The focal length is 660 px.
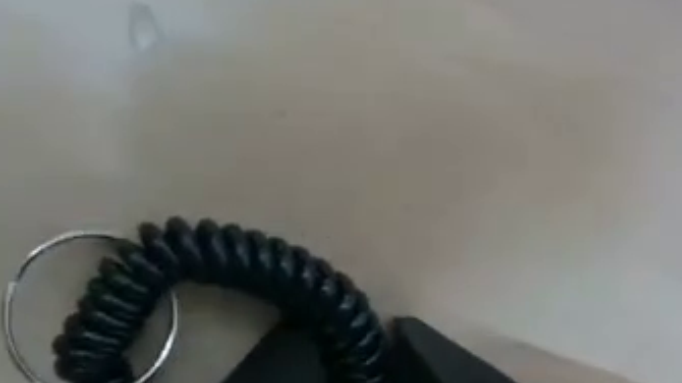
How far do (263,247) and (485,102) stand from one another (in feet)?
0.129

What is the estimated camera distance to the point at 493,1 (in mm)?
97

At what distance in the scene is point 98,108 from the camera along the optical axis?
94 mm

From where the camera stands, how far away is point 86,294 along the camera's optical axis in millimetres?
100

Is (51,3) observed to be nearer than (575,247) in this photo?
Yes

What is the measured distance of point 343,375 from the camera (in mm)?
103

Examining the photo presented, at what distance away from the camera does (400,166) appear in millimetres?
102

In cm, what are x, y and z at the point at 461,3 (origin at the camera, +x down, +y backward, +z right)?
(-2.6, -9.6, 1.7)

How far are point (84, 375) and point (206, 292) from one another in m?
0.023

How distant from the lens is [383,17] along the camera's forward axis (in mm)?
95

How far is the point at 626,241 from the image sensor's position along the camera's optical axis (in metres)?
0.111

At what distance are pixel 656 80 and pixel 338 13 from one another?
49 mm

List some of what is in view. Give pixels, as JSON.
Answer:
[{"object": "metal ring", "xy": [7, 320]}]

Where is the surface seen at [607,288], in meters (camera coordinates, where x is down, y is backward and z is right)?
(0.016, -0.114, 0.045)

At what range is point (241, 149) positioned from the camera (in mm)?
98

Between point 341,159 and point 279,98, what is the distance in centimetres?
1.3
